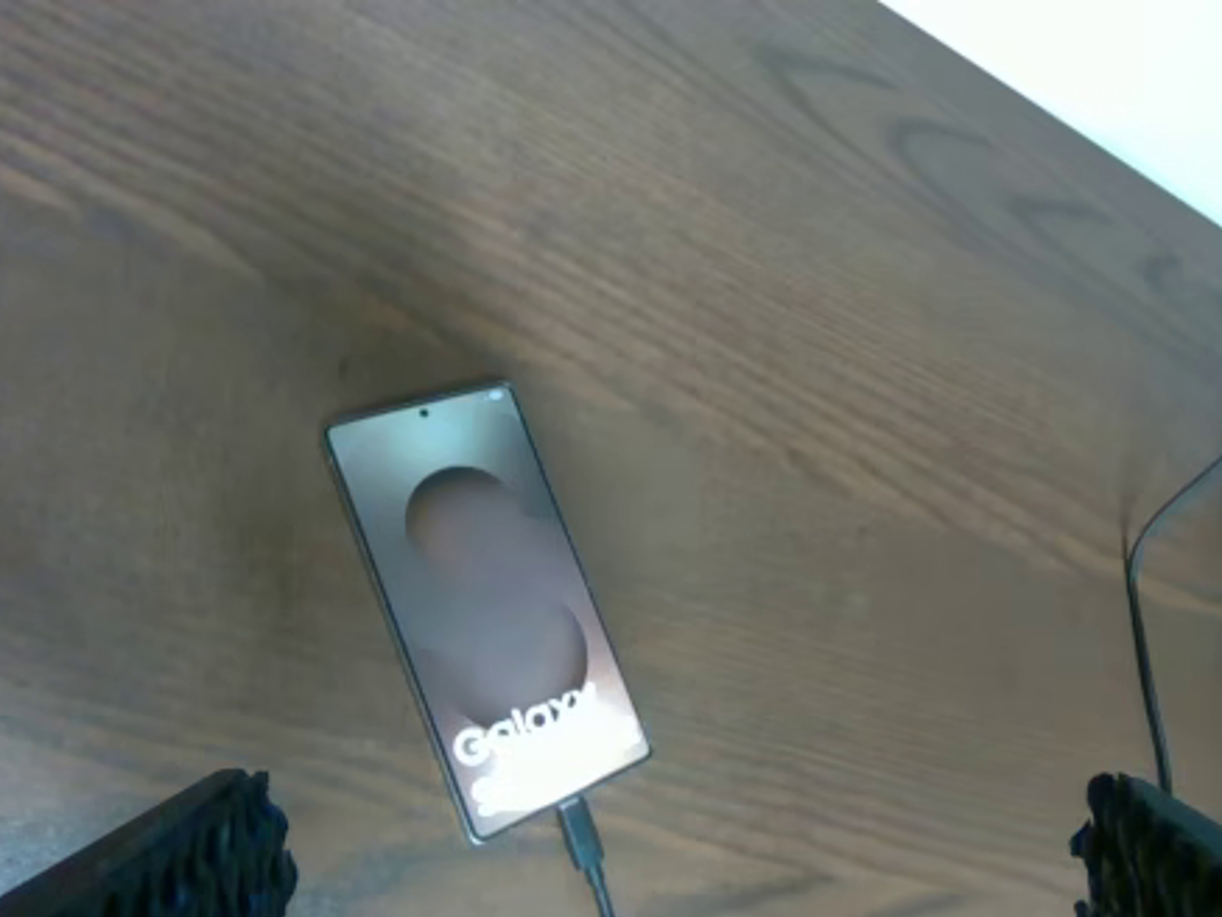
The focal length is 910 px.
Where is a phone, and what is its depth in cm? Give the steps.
Location: (538, 731)
Endpoints: (413, 405), (561, 800)
Apparent size = sqrt((561 - 413)^2 + (800 - 405)^2) = 422 px
True size ≈ 15.9 cm
Distance = focal length * true size / apparent size = 910 * 15.9 / 422 = 34.3 cm
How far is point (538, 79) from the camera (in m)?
0.43
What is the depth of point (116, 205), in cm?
32.3
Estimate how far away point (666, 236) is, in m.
0.45
